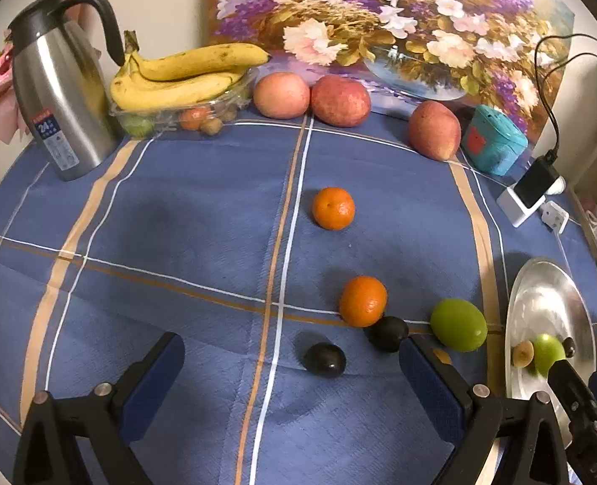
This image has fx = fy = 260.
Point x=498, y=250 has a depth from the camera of 226 mm.
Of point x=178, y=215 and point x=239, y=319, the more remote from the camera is point x=178, y=215.
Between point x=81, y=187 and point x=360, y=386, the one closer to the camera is point x=360, y=386.
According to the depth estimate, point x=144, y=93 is 234 mm from the camera.
